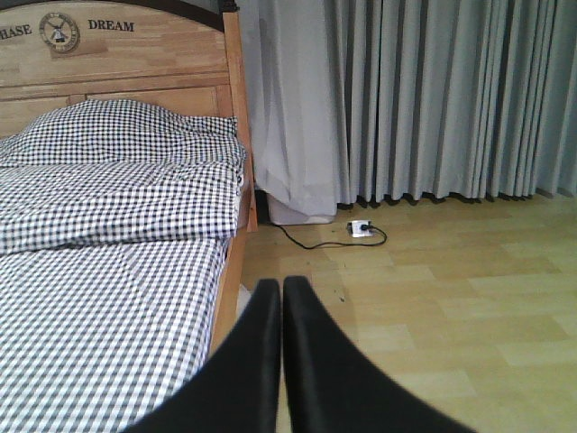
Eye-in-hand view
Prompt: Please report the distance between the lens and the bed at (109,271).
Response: Approx. 1.03 m.

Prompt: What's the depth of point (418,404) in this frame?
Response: Approx. 0.06 m.

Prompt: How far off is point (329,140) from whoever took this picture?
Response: Approx. 2.16 m.

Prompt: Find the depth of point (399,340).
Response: Approx. 1.48 m.

